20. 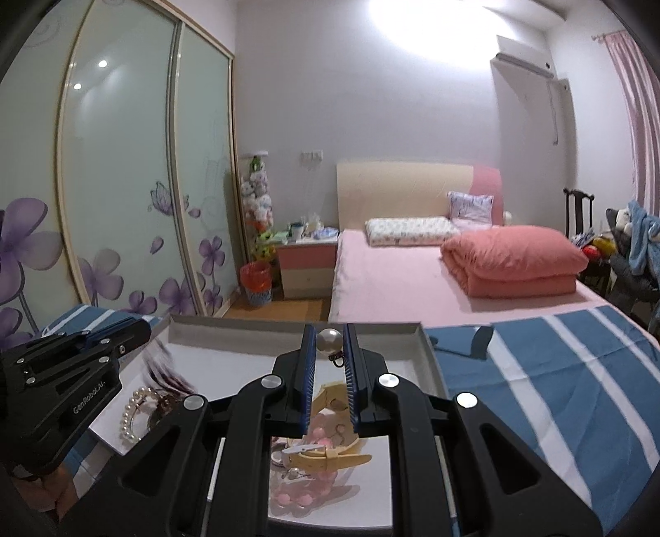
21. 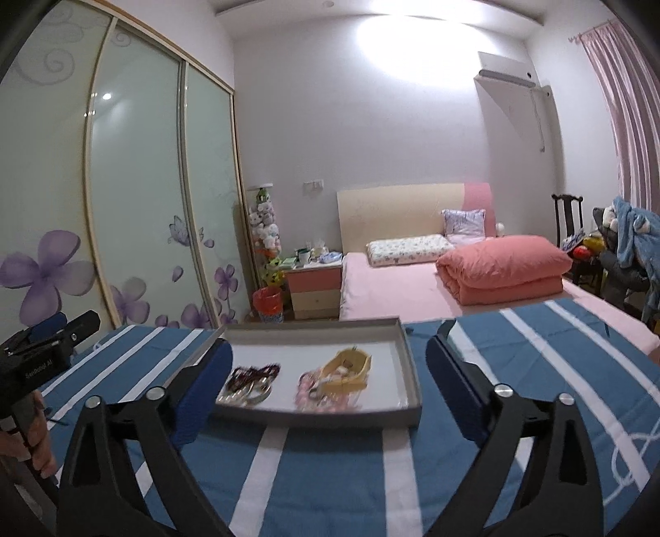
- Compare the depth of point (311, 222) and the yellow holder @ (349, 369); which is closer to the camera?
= yellow holder @ (349, 369)
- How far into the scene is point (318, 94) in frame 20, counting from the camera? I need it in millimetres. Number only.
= 1778
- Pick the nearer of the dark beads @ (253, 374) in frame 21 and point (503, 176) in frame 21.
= dark beads @ (253, 374) in frame 21
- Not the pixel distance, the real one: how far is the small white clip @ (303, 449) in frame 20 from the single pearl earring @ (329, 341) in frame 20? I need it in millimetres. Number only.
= 77
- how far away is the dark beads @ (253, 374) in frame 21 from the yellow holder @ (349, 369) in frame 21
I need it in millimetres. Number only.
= 132
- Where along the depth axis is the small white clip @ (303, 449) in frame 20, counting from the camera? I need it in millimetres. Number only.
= 125
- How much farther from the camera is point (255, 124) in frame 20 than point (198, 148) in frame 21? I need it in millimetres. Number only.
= 384
